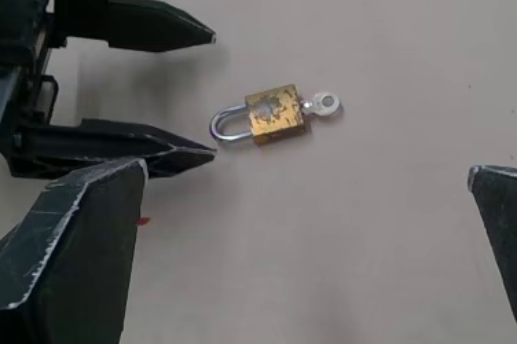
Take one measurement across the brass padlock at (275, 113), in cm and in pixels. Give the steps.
Actual span ≈ 5.7 cm
Opposite edges: (210, 131), (337, 98)
Span in pixels = √((337 - 210)² + (131 - 98)²) = 131 px
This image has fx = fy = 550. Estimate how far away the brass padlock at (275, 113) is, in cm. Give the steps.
Depth = focal length × actual span / span in pixels = 550 × 5.7 / 131 = 23.9 cm
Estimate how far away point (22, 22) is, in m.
0.211
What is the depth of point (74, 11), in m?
0.246
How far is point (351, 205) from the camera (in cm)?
20.6
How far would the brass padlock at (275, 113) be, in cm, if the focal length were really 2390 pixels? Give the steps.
Depth = focal length × actual span / span in pixels = 2390 × 5.7 / 131 = 104.0 cm
